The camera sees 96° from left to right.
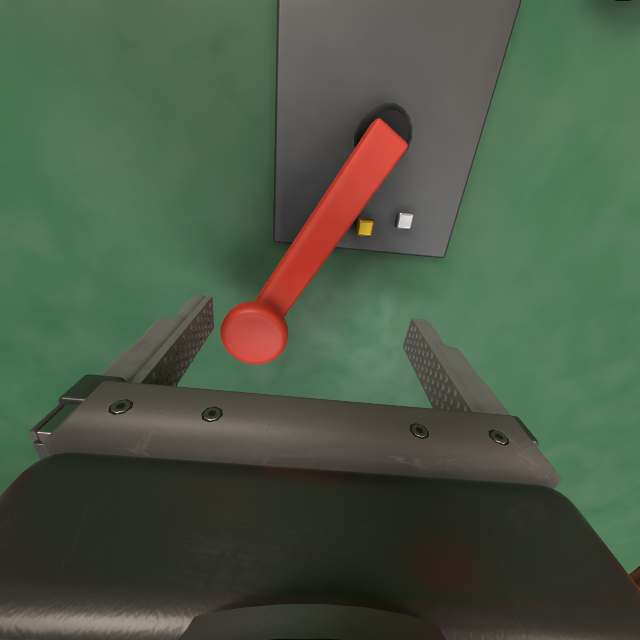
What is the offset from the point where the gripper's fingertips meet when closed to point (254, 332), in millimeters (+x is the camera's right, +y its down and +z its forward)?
(-30, 5, -15)

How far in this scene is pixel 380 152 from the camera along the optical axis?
123mm

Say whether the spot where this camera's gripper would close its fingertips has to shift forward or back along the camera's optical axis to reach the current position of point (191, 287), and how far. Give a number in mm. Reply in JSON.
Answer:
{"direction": "forward", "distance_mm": 31}

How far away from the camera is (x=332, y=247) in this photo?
0.464ft

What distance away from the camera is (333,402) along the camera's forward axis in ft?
0.250

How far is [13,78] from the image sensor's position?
0.143 m

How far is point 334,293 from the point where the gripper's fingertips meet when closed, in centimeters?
4.2

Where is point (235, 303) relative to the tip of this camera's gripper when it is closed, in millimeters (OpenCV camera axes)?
(-55, -13, 37)

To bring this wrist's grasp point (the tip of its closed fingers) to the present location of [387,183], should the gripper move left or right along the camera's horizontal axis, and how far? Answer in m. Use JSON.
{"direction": "right", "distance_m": 0.043}

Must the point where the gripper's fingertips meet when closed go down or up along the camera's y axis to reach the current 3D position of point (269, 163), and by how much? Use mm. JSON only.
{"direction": "up", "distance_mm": 89}

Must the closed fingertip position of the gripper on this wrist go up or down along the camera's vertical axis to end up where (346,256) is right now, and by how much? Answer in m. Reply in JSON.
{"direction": "up", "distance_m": 0.043}

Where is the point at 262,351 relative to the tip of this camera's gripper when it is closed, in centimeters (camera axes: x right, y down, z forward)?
(-2.7, 1.5, -0.9)

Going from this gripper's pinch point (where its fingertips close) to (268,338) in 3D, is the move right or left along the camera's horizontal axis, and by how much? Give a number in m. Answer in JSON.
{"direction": "left", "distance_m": 0.023}

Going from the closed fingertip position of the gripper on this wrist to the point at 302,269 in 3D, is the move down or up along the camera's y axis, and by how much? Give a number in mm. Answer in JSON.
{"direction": "up", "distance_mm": 27}

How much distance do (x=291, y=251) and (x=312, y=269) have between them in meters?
0.014

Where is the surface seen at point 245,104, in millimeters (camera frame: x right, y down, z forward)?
(-39, -112, 149)

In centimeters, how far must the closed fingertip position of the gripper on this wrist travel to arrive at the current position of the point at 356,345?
6.5

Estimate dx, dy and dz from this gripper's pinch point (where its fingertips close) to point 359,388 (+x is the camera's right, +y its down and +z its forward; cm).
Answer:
(3.7, 5.5, 7.3)

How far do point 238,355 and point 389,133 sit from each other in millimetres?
127
